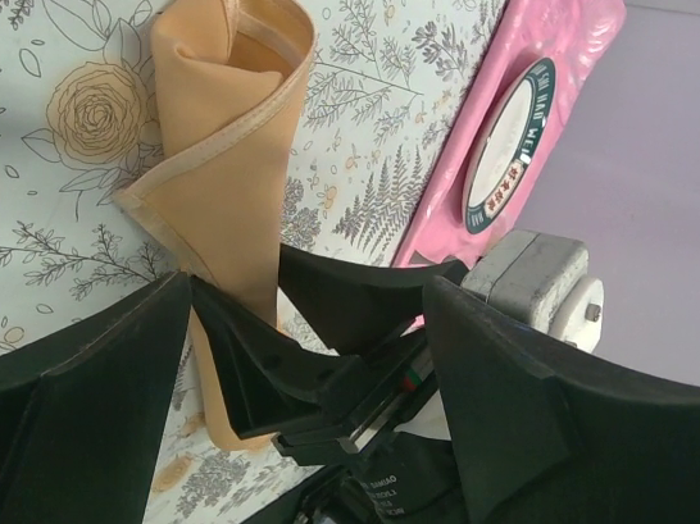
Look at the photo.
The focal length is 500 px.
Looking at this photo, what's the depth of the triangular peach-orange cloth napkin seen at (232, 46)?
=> 8.1 in
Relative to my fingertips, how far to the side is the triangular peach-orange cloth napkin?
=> left by 1.2 in
